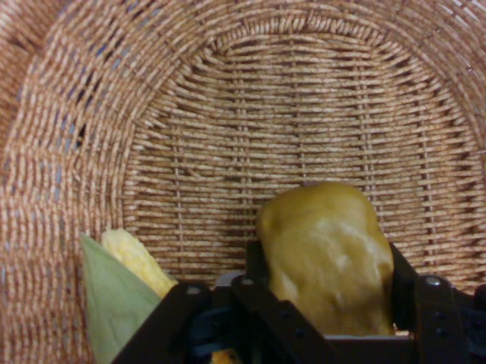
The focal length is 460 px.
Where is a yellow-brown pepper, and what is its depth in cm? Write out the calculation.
Location: (327, 258)
Edges: (266, 258), (392, 258)
Size in pixels = 392 − 266 = 126 px
True size ≈ 4.3 cm
Depth = focal length × true size / size in pixels = 460 × 4.3 / 126 = 15.7 cm
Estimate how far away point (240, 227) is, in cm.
22.2
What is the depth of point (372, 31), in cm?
22.7
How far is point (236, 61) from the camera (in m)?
0.230
